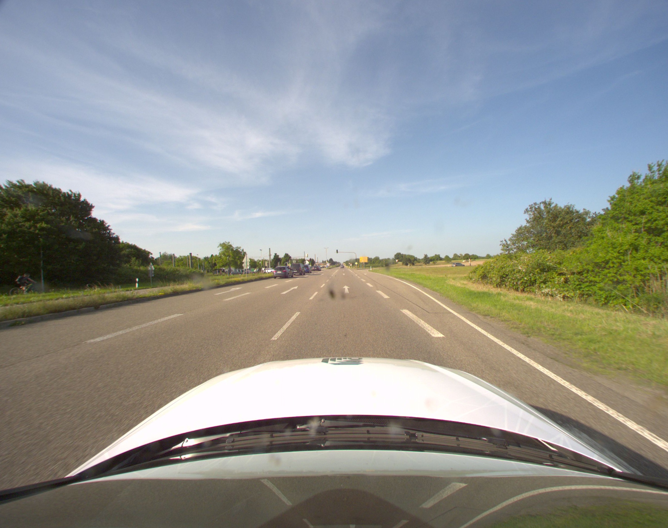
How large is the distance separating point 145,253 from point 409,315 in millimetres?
75642

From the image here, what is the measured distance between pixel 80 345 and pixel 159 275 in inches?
1626

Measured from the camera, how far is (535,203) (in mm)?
21737

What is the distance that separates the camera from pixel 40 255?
75.9 feet

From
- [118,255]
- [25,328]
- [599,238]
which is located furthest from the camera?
[118,255]

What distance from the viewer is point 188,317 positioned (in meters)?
7.39

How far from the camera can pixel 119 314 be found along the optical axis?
817cm

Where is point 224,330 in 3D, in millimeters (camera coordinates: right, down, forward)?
(-2672, 1584, 5869)

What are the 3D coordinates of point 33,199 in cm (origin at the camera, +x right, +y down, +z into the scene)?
(-2836, -581, 2323)

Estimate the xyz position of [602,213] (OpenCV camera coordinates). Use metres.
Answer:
(9.61, -1.76, 9.10)

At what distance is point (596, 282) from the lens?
8256 mm

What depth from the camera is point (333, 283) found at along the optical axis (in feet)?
64.7

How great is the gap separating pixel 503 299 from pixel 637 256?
12.1 feet

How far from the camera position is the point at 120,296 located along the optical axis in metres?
10.6

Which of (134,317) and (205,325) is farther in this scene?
(134,317)

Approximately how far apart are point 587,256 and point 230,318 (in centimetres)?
1204

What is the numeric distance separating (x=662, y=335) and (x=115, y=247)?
41901 millimetres

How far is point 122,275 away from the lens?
33.2 metres

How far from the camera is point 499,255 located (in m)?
15.6

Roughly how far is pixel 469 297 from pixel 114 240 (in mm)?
37059

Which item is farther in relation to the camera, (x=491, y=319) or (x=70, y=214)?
(x=70, y=214)

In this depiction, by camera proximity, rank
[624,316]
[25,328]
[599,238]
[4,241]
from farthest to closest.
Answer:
1. [4,241]
2. [599,238]
3. [25,328]
4. [624,316]
